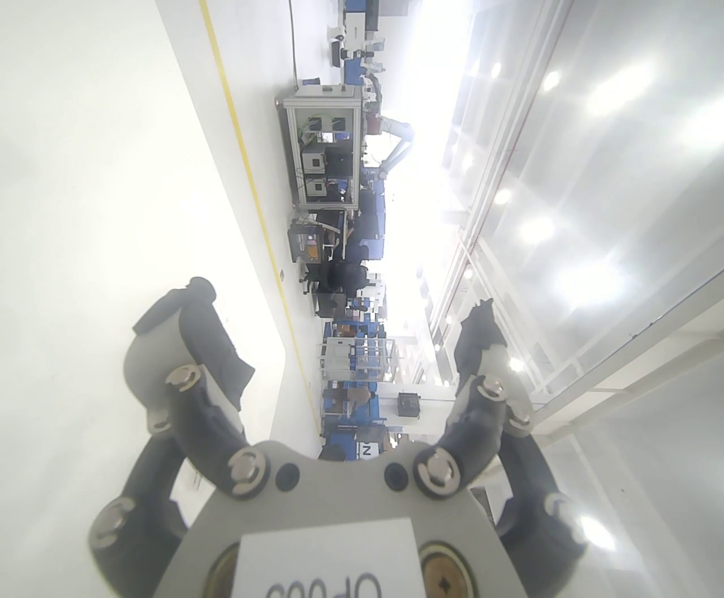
Q1. Give me the range from the camera to the point at (386, 415). Use m.
A1. 5.49

Q2. Which is further into the scene, the point at (308, 61) or the point at (165, 526)?
A2. point at (308, 61)

Q3. Depth reading at the point at (82, 132)? Use m.
A3. 0.24

Q4. Report the depth value at the point at (408, 245). Use m.
A4. 6.43

Q5. what is distance of the point at (252, 163) to the camera
Use m.
A5. 2.08

Q6. How far back from the lens is the point at (353, 105)? Use m.
A6. 2.54

Q7. How far from the point at (165, 526) is the point at (252, 163)? Use m.
A7. 2.43

